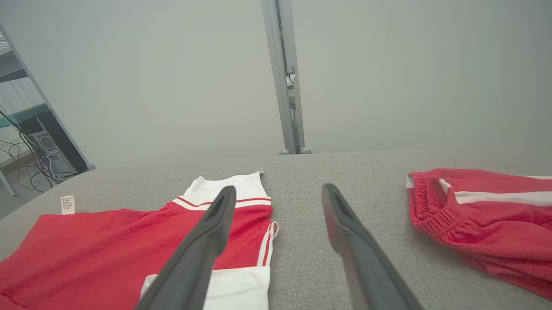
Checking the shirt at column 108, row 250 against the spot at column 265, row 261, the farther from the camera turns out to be the shirt at column 108, row 250.
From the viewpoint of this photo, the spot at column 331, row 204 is 9.0 centimeters away.
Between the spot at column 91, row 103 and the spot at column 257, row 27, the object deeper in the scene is the spot at column 91, row 103.
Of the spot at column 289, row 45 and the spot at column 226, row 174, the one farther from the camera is the spot at column 289, row 45.
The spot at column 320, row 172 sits 36.0 centimeters from the camera.
